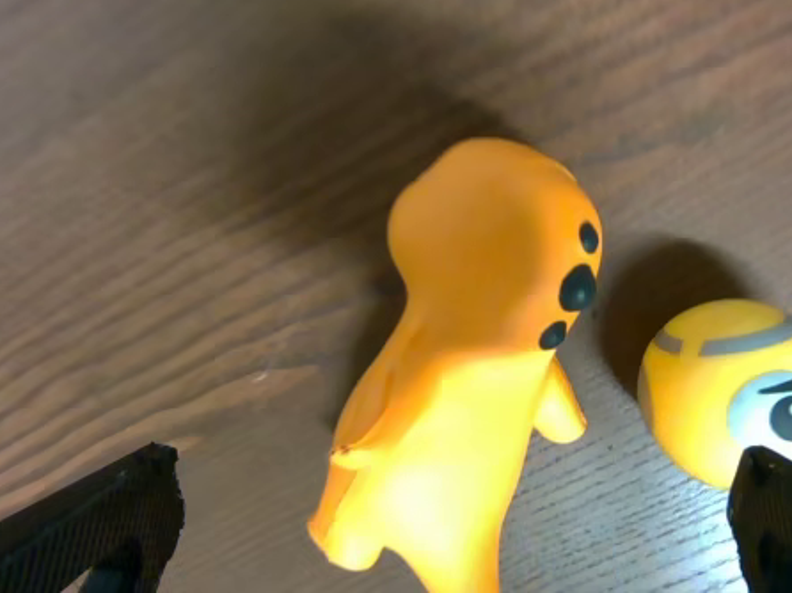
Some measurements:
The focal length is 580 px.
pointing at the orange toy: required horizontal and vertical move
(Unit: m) 0.014 meters right, 0.015 meters up
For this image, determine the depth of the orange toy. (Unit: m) 0.160 meters
